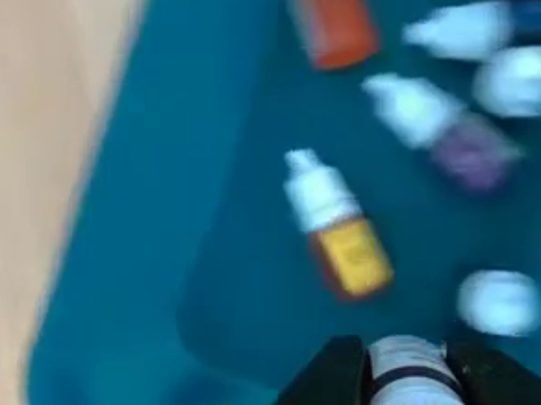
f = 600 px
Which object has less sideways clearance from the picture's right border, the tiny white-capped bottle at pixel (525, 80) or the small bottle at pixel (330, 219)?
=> The tiny white-capped bottle.
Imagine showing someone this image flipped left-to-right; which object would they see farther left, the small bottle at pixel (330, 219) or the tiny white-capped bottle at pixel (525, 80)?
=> The tiny white-capped bottle.
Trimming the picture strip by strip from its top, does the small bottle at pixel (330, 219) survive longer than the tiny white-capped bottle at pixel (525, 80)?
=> Yes.
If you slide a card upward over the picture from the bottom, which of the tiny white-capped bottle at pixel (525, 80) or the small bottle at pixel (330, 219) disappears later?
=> The tiny white-capped bottle.
